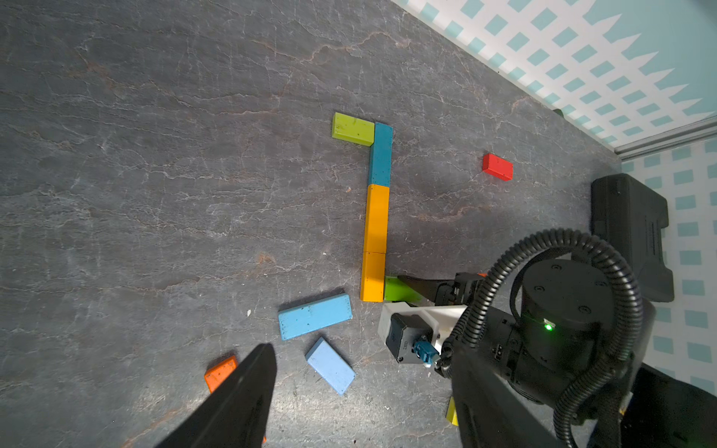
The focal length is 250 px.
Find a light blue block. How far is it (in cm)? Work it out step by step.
Pixel: (330, 366)
Endpoints: (312, 346), (349, 384)
Apparent size = √((349 - 312)² + (384 - 346)²) = 53 px
Real size ≈ 6.4 cm
Distance = focal length × real size / apparent size = 250 × 6.4 / 53 = 30.2 cm
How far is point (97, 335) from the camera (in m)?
0.235
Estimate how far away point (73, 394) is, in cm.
22.4
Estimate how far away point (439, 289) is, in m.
0.295
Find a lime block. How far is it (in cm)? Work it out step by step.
Pixel: (352, 128)
Endpoints: (332, 124), (374, 135)
Apparent size = √((374 - 332)² + (135 - 124)²) = 43 px
Real size ≈ 6.2 cm
Distance = focal length × real size / apparent size = 250 × 6.2 / 43 = 36.0 cm
